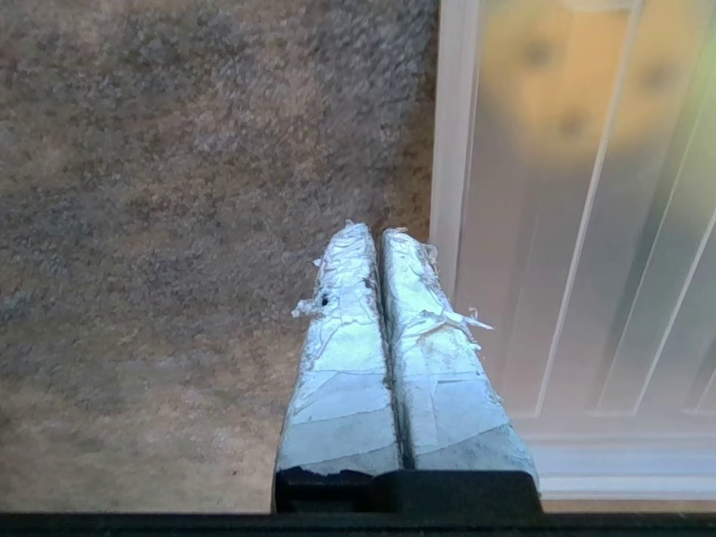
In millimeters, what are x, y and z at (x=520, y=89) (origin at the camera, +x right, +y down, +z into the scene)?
(55, -61, 165)

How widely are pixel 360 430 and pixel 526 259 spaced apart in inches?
6.00

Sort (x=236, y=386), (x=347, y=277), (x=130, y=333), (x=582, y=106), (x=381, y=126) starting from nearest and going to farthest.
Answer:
(x=347, y=277)
(x=582, y=106)
(x=381, y=126)
(x=130, y=333)
(x=236, y=386)

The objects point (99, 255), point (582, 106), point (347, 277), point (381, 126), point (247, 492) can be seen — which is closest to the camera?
point (347, 277)

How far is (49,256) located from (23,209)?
25mm

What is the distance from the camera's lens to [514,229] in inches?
7.76

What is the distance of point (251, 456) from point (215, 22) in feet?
0.825

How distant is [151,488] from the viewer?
1.081ft

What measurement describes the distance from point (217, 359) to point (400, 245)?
0.168 meters

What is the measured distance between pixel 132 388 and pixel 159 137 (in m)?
0.155

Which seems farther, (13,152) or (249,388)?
(249,388)

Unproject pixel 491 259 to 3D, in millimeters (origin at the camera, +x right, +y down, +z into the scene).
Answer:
(56, -4, 207)

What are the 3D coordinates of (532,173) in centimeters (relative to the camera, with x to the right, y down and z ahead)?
(6.5, -3.5, 18.2)

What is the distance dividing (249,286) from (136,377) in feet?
0.320

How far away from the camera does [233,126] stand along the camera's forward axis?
0.188 m

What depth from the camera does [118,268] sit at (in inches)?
8.85

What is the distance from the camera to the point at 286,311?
0.240 meters

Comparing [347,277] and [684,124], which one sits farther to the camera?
[684,124]

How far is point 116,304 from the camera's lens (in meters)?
0.237

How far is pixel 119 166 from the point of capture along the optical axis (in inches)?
7.75

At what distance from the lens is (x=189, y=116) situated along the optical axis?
0.610 feet

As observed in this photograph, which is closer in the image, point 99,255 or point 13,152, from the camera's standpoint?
point 13,152

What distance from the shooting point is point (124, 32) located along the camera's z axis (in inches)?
6.65
